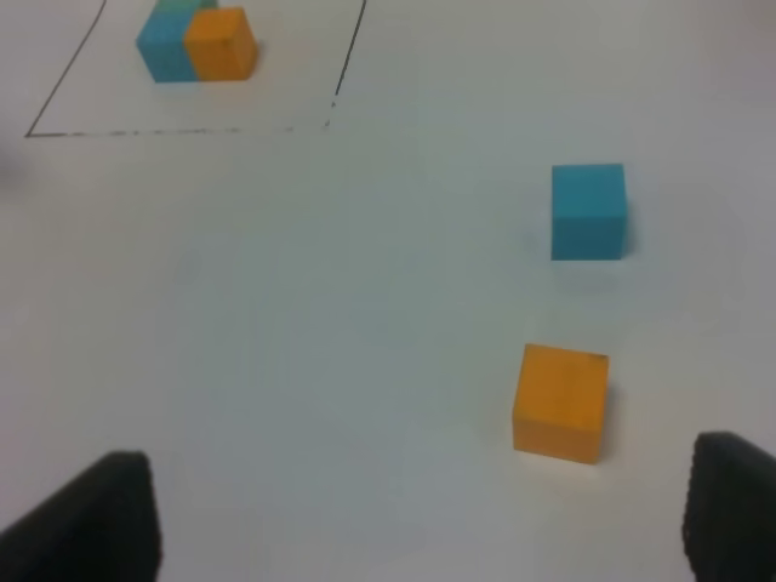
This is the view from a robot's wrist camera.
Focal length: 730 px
Ignoring sideways offset, the orange block near (559, 409) is ahead of the fingertips along the gripper's pointing direction by 19.8 cm.
Distance from the fingertips to the blue block near (588, 193): 32.9 cm.
Seen from the wrist camera, the orange block near (559, 409) is offset from the fingertips by 7.8 cm to the right.
